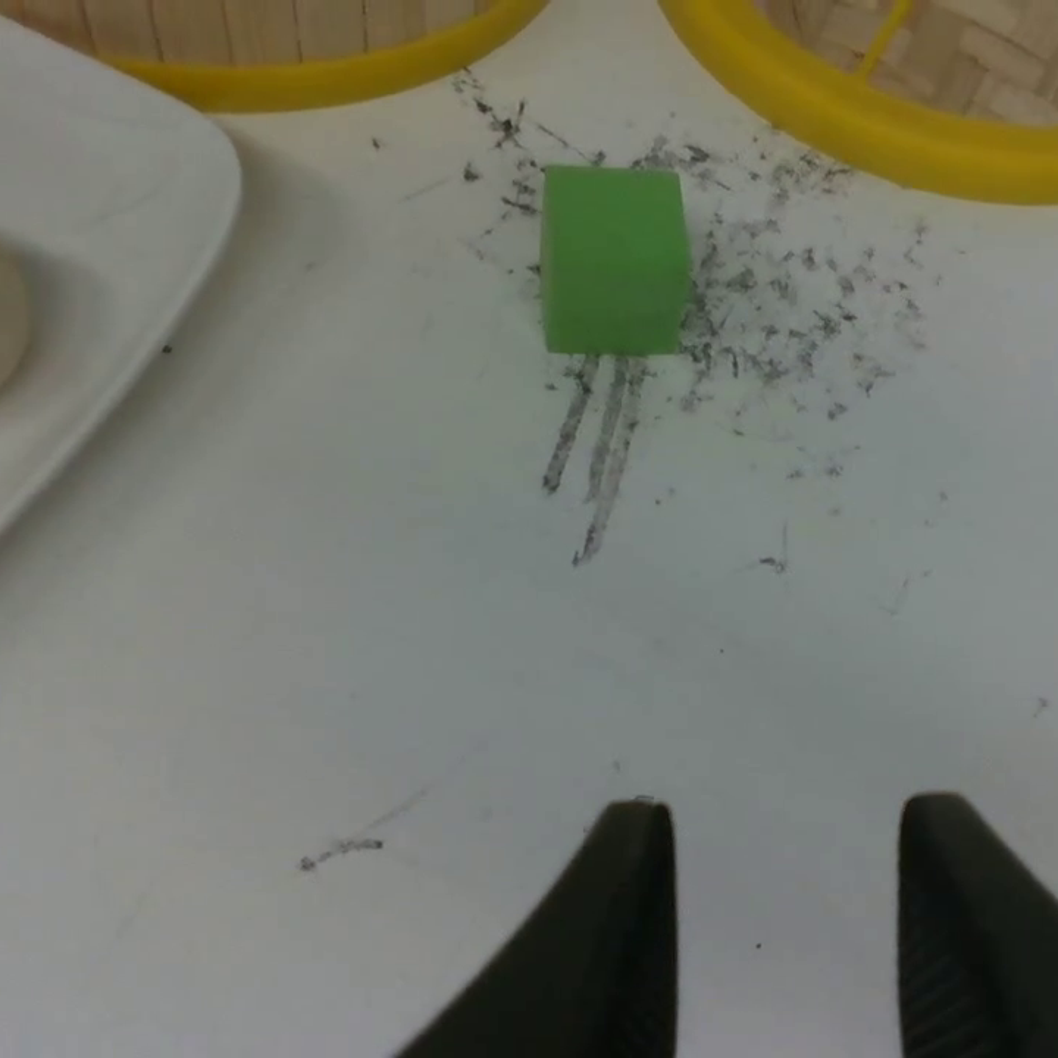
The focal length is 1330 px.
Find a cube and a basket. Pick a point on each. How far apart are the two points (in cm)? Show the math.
Cube: at (613, 259), depth ≈ 32.8 cm
Basket: at (234, 53), depth ≈ 36.1 cm
Difference in the image plane ≈ 12.2 cm
Depth difference = 36.1 - 32.8 = 3.3 cm
Straight-line distance = sqrt(difference in the image plane^2 + depth difference^2) = sqrt(12.2^2 + 3.3^2) = 12.6 cm
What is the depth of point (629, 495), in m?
0.33
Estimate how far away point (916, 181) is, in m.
0.41
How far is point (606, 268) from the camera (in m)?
0.33
